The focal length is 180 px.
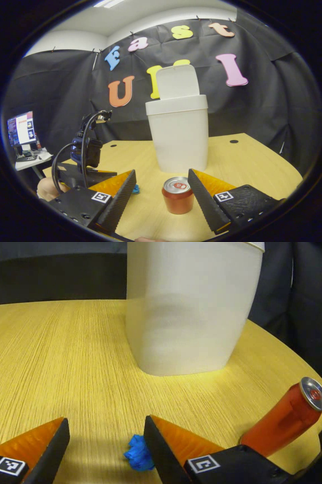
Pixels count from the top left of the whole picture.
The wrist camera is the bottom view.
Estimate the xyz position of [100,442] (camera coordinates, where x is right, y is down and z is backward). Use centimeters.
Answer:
(-5.2, 8.8, -14.9)

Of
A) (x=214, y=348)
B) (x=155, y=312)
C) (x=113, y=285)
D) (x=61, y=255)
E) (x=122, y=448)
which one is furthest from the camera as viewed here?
(x=113, y=285)

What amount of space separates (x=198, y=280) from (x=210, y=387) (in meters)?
0.162

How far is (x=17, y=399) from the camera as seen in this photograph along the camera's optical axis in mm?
155

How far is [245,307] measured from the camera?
22.2 cm

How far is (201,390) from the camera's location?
245mm

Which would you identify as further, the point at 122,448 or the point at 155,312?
the point at 155,312

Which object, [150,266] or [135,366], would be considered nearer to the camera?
[150,266]

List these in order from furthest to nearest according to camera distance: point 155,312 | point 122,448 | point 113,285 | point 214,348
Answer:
point 113,285 > point 214,348 > point 155,312 > point 122,448

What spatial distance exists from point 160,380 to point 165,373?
0.054 feet

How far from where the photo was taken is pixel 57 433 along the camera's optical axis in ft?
0.346

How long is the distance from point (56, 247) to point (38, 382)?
46.5 centimetres

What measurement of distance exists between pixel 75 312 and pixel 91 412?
0.330 meters

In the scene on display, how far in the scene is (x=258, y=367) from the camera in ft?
1.058

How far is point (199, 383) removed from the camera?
0.844 feet

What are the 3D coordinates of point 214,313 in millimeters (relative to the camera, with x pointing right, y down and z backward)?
(71, -67, -213)

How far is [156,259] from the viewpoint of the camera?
0.157 m

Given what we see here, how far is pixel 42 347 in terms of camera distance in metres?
0.248

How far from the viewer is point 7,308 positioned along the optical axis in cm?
36.0

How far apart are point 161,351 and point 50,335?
0.701 ft

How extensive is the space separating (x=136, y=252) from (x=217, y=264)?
0.109 metres

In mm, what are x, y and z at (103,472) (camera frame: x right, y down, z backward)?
(-41, 111, -125)

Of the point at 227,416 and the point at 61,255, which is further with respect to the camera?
the point at 61,255
